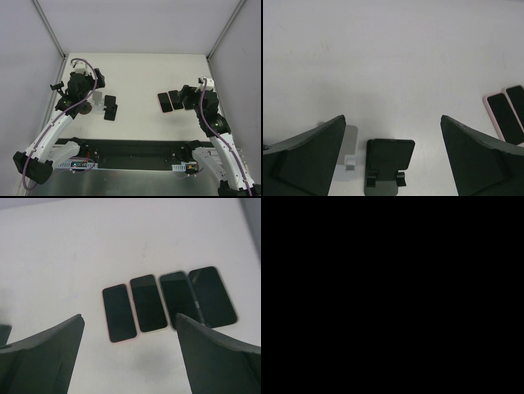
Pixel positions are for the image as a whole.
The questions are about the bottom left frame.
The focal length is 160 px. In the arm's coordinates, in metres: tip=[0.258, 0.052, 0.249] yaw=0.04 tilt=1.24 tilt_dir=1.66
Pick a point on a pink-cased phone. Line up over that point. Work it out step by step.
Pink-cased phone: pixel (118, 312)
Where the gripper would land: (147, 341)
Gap right in the image ≈ -0.069 m
Gap up in the image ≈ 0.071 m
Image right, in the arm's axes = (cos(yaw), sin(yaw)) = (cos(0.04), sin(0.04)) = (0.999, 0.040)
Image up, in the arm's axes = (-sin(yaw), cos(yaw)) = (-0.040, 0.999)
Move = gap right × image right + gap up × image up = -0.069 × (0.999, 0.040) + 0.071 × (-0.040, 0.999) = (-0.072, 0.068) m
Goal = tip + move = (0.258, 0.052) + (-0.072, 0.068) = (0.186, 0.120) m
Length of the move = √((-0.072)² + 0.068²) = 0.099 m
Already lined up (within 0.02 m)? 0.099 ≥ 0.02, so no
